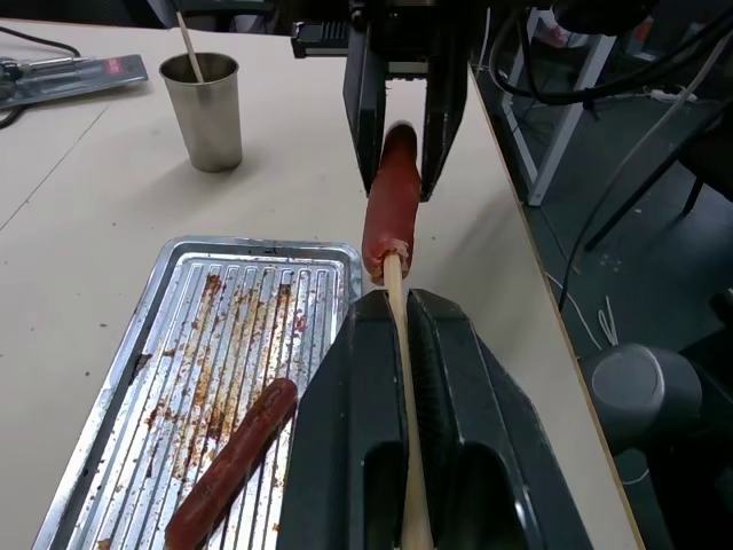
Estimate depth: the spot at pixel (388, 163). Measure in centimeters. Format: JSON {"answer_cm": 14.1}
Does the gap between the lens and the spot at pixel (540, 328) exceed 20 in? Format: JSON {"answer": false}
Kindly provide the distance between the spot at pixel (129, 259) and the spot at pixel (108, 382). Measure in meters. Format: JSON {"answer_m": 0.103}
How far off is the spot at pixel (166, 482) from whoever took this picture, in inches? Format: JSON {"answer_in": 8.5}
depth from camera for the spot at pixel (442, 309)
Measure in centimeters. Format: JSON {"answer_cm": 8.1}
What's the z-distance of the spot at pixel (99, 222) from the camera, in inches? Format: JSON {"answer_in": 13.6}
